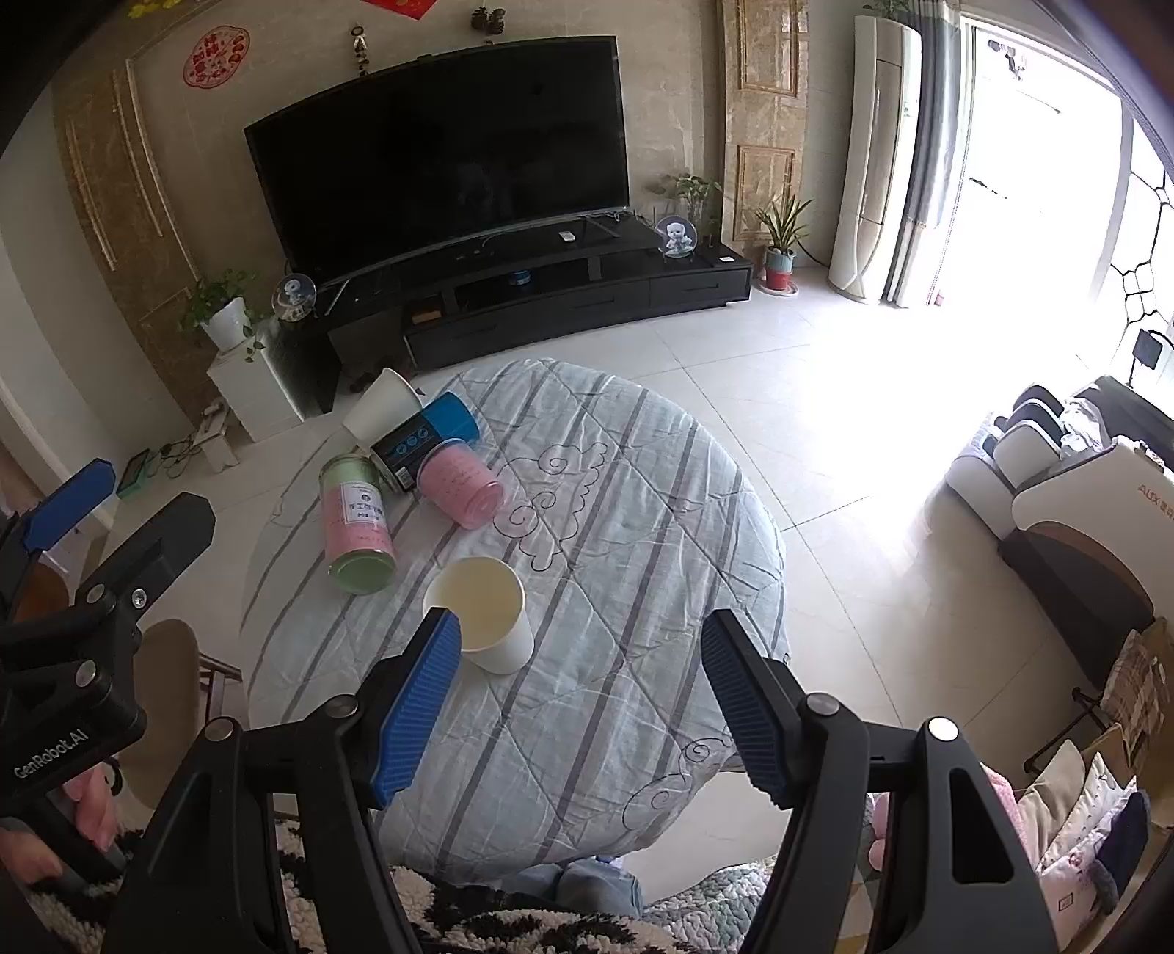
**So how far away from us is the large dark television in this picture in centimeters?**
124.9 cm

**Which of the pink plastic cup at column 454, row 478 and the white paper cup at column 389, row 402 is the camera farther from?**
the white paper cup

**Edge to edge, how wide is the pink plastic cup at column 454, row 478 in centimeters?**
6.0 cm

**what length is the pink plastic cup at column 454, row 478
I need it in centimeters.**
8.8 cm

